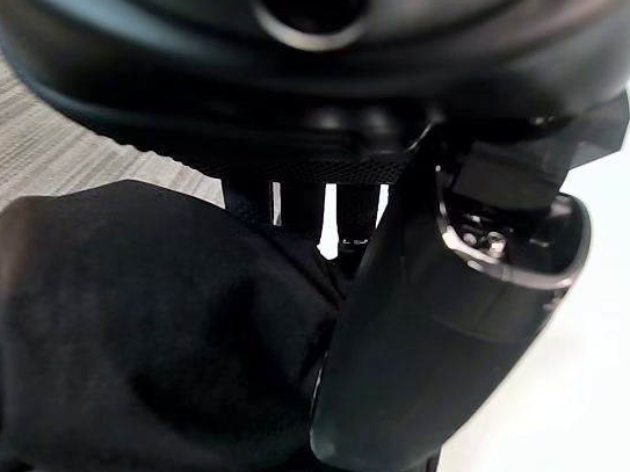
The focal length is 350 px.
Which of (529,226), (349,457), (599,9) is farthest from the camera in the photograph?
(349,457)

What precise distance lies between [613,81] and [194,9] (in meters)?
0.059

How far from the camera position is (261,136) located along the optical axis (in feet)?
0.205

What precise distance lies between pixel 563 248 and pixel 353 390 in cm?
5.4

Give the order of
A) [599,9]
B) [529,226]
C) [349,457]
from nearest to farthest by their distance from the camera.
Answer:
[599,9], [529,226], [349,457]

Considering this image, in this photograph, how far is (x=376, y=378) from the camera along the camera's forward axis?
0.078 meters

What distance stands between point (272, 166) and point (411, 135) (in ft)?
0.113

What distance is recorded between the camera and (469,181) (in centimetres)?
6.1

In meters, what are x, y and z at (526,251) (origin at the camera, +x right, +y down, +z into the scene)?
(0.037, 0.003, 0.059)

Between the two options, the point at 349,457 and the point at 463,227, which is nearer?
the point at 463,227

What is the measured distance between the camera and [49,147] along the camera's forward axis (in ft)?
2.289

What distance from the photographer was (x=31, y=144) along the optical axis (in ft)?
2.243

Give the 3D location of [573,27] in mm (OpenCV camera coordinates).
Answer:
(31, -25, 41)

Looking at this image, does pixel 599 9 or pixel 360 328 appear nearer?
pixel 599 9

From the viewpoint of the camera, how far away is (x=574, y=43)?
43 millimetres

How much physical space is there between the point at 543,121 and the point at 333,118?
0.034 meters

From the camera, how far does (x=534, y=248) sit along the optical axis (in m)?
0.059

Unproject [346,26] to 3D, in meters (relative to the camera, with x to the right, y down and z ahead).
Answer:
(0.004, -0.026, 0.044)

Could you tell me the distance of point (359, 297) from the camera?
3.03 inches

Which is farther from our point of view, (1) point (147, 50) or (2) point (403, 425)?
(2) point (403, 425)

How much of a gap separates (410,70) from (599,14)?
0.074 ft

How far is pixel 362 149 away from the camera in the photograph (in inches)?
2.54

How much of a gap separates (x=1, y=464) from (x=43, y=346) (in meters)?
0.035
